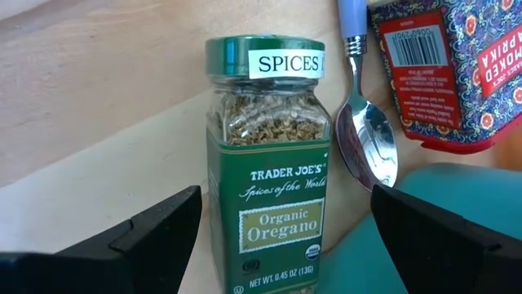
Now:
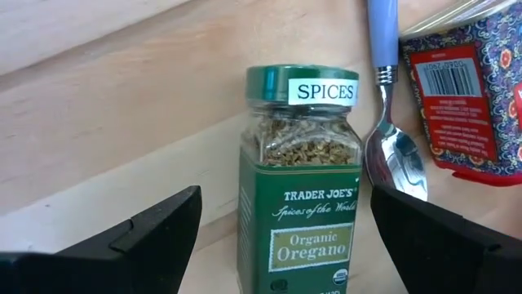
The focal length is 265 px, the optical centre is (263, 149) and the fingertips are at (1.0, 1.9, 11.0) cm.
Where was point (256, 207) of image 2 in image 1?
[221, 189]
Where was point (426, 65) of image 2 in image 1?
[395, 34]
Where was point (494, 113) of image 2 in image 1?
[459, 82]
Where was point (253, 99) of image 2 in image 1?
[213, 74]
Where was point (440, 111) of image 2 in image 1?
[409, 82]
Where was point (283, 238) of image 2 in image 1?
[252, 218]
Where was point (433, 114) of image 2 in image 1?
[402, 85]
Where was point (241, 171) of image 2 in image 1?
[208, 152]
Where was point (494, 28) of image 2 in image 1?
out of view
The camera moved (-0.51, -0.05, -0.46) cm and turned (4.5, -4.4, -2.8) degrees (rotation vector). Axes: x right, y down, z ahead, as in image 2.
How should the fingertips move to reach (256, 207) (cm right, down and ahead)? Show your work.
In image 1: (221, 189)
Lens distortion: small
Without the rotation = (221, 189) rotated by (-4.5, 4.4, 2.8) degrees = (239, 208)
Parallax in x = 239 - 256 = -17 px
Pixels from centre = 239 - 263 = -24 px
Depth = (focal length * move right - pixels from centre * move ahead) / parallax = (265 * (-0.51) - (-24) * (-0.46)) / (-17) = (-135.15 - 11.04) / (-17) = -146.19 / (-17) = 8.6 cm
Right of the camera = (x - centre x) * depth / focal length = (256 - 263) * 8.6 / 265 = -0.2 cm
Down from the camera = (y - centre y) * depth / focal length = (207 - 149) * 8.6 / 265 = 1.9 cm
Offset = (right, down, depth) - fingertips = (-0.2, 1.9, 8.6) - (1.0, 1.9, 11.0) = (-1.2, 0.0, -2.4) cm
Between the fingers? yes
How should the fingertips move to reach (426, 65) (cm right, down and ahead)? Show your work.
In image 1: (395, 34)
Lens distortion: small
Without the rotation = (395, 34) rotated by (-4.5, 4.4, 2.8) degrees = (422, 61)
Parallax in x = 422 - 426 = -4 px, too small to triangulate
Estimated depth: about 12.5 cm
Right of the camera = (x - centre x) * depth / focal length = (426 - 263) * 12.5 / 265 = 7.7 cm
Down from the camera = (y - centre y) * depth / focal length = (65 - 149) * 12.5 / 265 = -4.0 cm
Offset = (right, down, depth) - fingertips = (7.7, -4.0, 12.5) - (1.0, 1.9, 11.0) = (6.7, -5.9, 1.5) cm
Between the fingers? no
